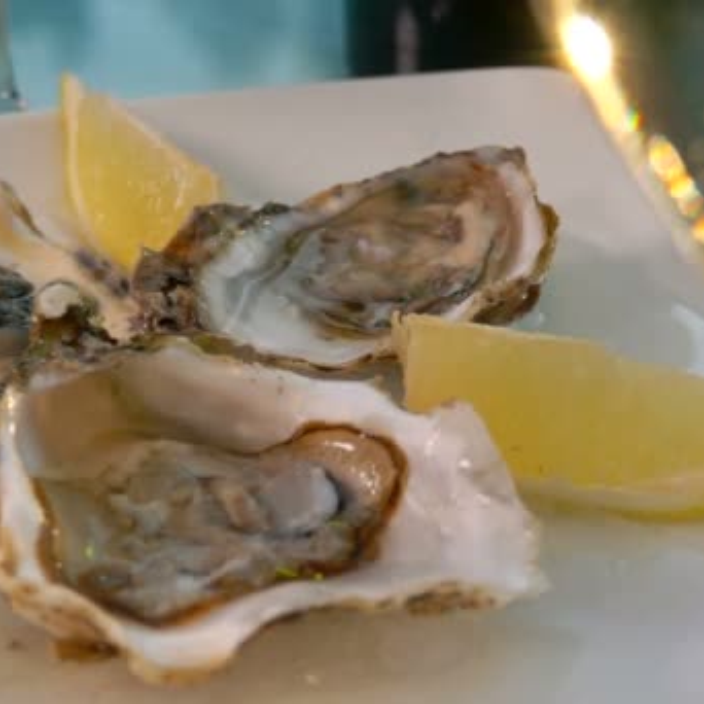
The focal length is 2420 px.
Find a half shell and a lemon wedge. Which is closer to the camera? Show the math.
Half shell: pixel (357, 258), depth ≈ 46.7 cm
Lemon wedge: pixel (593, 418), depth ≈ 40.5 cm
Compare the depths: 40.5 < 46.7
Closer: lemon wedge
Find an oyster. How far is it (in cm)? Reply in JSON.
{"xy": [233, 503], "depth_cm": 38.5}
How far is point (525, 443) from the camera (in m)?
0.405
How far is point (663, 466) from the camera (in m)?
0.403
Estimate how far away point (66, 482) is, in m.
0.388
